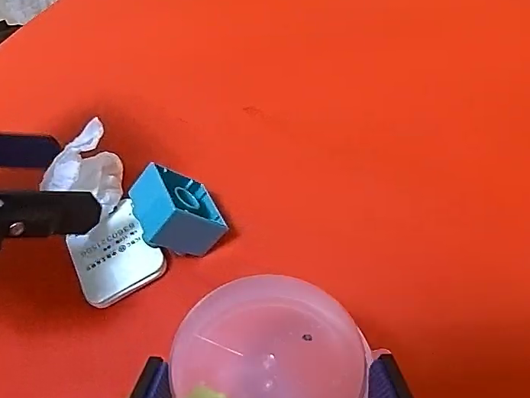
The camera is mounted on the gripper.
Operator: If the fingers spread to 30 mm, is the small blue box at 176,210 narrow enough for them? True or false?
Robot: False
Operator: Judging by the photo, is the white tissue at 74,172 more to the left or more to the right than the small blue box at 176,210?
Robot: Left
